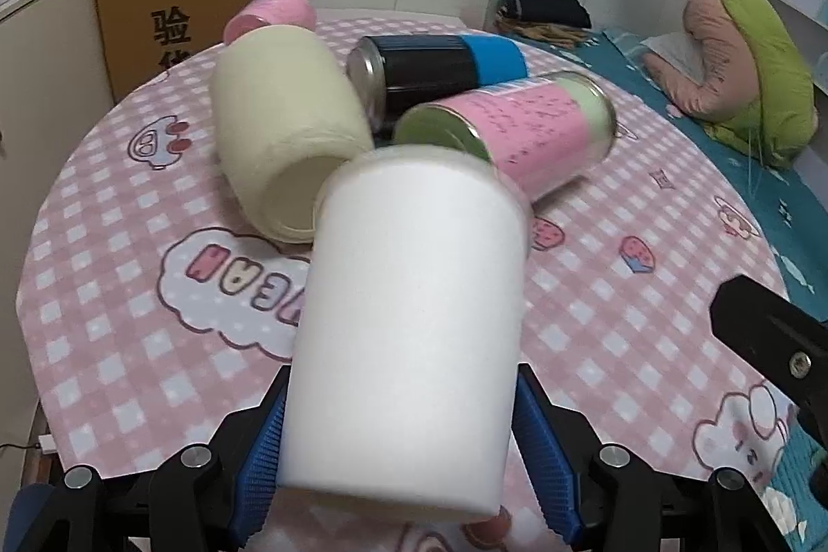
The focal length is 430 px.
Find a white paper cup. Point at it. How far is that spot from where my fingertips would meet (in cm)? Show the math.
Where the fingertips would meet: at (404, 375), depth ≈ 13.1 cm
White paper cup: at (402, 382), depth ≈ 8.5 cm
Forward = object depth - fingertip depth = 8.5 - 13.1 = -4.6 cm
Right of the fingertips ≈ 0.0 cm
Down from the fingertips ≈ -1.1 cm
Distance = √(forward² + right² + down²) = √((-4.6)² + 0.0² + (-1.1)²) = 4.7 cm
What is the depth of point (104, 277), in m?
0.171
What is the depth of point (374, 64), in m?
0.225
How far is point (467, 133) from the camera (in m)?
0.172
